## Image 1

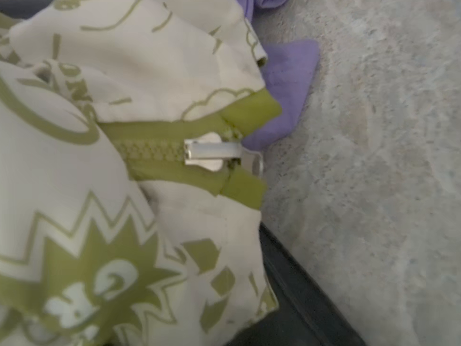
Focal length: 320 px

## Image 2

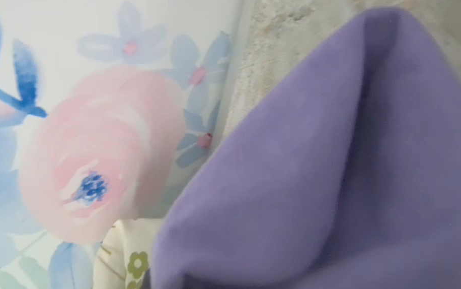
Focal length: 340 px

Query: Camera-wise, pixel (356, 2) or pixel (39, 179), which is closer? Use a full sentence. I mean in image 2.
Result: Between pixel (356, 2) and pixel (39, 179), the one closer to the camera is pixel (356, 2).
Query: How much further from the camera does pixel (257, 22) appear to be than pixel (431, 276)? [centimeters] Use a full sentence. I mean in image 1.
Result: The front-to-back separation from pixel (431, 276) back to pixel (257, 22) is 6.6 cm.
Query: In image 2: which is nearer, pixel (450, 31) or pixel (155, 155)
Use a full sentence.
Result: Pixel (450, 31) and pixel (155, 155) differ in depth, and the closer of them is pixel (450, 31).
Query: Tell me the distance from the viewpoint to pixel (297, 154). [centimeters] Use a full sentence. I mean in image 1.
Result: Measured from the camera, pixel (297, 154) is 16.7 cm away.
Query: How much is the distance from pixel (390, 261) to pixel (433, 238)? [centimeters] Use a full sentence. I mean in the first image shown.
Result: The distance separating pixel (390, 261) and pixel (433, 238) is roughly 1.8 cm.
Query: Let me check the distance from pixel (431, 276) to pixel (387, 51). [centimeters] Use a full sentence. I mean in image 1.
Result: Going straight from pixel (431, 276) to pixel (387, 51) covers 9.4 cm.
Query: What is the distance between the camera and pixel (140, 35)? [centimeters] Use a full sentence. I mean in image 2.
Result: The range from the camera to pixel (140, 35) is 22.3 cm.
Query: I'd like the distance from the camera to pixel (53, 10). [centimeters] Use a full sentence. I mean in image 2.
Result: The z-distance from the camera to pixel (53, 10) is 18.4 cm.
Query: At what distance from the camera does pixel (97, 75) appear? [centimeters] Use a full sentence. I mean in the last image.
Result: Pixel (97, 75) sits 21.9 cm from the camera.
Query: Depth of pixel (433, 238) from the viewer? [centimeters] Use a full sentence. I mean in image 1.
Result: Pixel (433, 238) has a depth from the camera of 13.2 cm.
